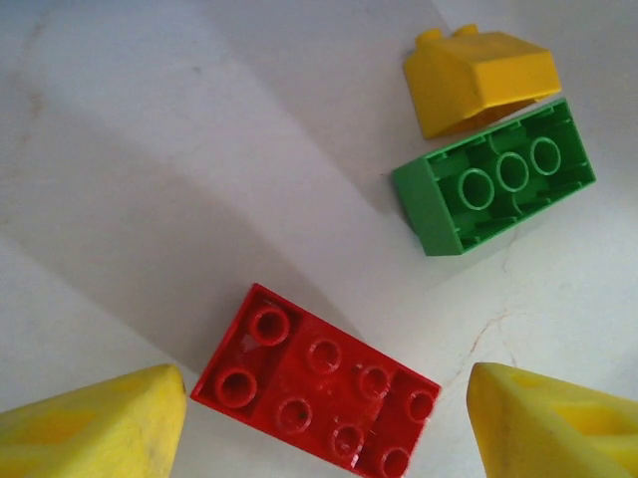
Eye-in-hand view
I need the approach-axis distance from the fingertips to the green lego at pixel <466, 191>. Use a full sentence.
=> For the fingertips to be even with the green lego at pixel <466, 191>, the arm must advance 5.3 cm.
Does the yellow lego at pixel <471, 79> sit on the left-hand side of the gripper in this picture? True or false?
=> false
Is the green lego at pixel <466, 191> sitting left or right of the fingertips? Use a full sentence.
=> To reach the green lego at pixel <466, 191>, the hand has to go right.
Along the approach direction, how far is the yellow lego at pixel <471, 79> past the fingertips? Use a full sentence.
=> The approach-axis offset between the TCP and the yellow lego at pixel <471, 79> is 5.4 cm.
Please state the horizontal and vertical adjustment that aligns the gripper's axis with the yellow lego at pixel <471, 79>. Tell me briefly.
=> It's 4.2 cm right and 6.5 cm up.
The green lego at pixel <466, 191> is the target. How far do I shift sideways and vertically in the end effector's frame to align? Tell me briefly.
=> It's 4.6 cm right and 3.0 cm up.
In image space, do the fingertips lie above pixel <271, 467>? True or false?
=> True.
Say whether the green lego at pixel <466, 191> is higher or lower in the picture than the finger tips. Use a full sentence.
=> The green lego at pixel <466, 191> is higher in the picture.
